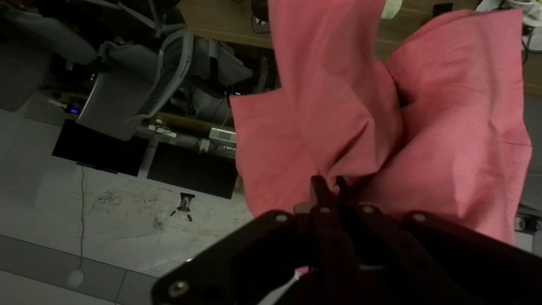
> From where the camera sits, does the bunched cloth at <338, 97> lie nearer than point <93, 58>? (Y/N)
Y
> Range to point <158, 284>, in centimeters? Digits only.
8.6
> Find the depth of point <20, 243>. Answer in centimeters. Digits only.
316.8
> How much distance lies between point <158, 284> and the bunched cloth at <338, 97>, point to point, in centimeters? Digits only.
11.1
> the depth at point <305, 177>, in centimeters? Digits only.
16.7
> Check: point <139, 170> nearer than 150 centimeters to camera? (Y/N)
N
